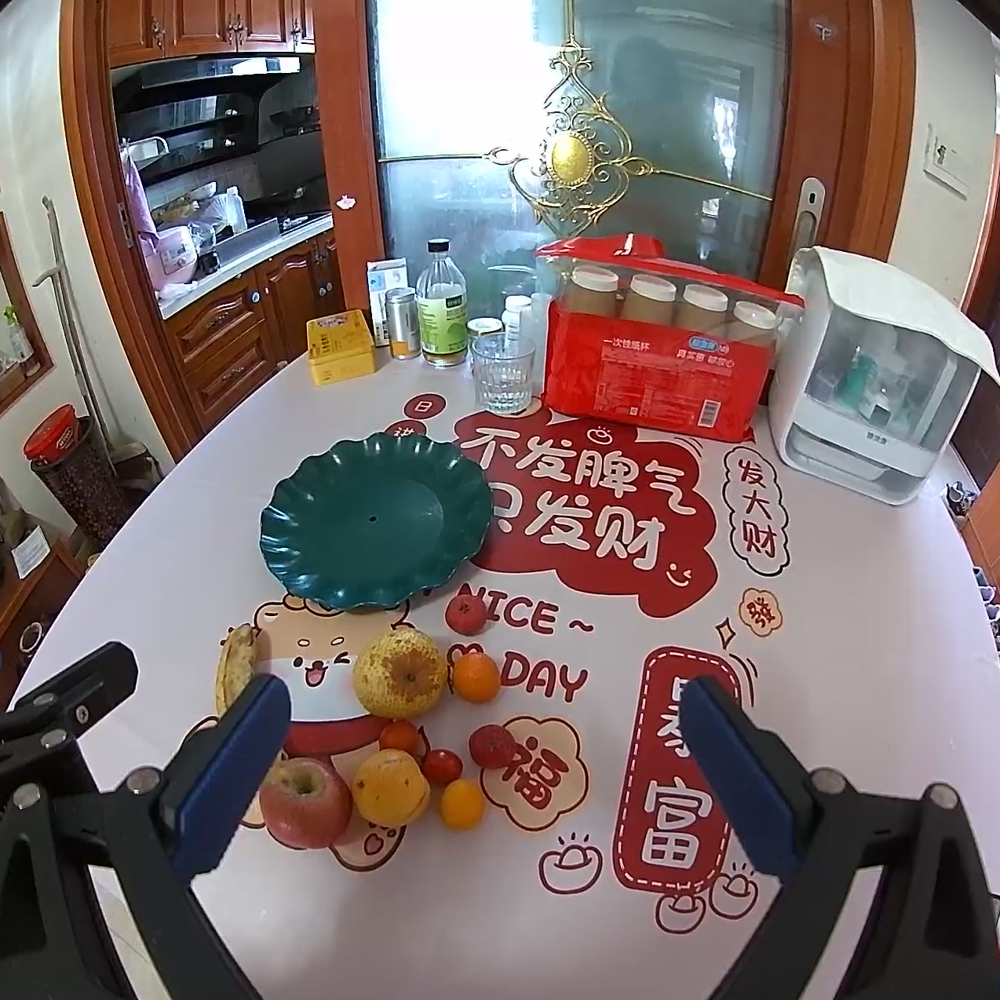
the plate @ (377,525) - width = 24.3 centimetres
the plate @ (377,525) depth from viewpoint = 48.4 centimetres
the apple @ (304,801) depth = 26.2 centimetres
